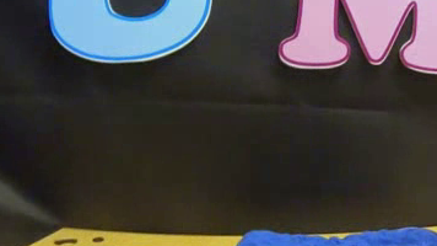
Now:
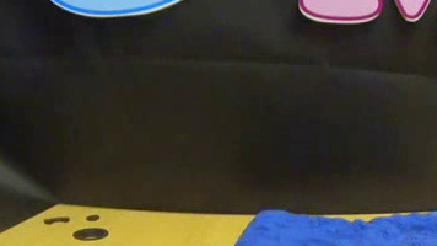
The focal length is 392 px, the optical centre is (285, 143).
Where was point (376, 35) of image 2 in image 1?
[345, 77]
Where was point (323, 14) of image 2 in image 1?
[299, 61]
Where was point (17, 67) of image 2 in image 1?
[29, 102]
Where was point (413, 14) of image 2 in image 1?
[377, 58]
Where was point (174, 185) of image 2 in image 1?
[171, 209]
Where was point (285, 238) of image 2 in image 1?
out of view
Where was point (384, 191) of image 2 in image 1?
[356, 212]
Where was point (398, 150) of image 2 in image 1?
[366, 176]
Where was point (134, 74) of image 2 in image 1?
[136, 112]
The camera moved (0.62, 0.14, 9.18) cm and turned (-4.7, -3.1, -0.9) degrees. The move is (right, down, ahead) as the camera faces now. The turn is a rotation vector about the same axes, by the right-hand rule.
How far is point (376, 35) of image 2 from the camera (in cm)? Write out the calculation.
Same point in image 1: (345, 77)
Lens distortion: too large to triangulate
Depth by eye ~ 54.5 cm
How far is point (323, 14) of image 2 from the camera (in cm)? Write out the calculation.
Same point in image 1: (299, 61)
Lens distortion: too large to triangulate
Depth by eye ~ 52.8 cm
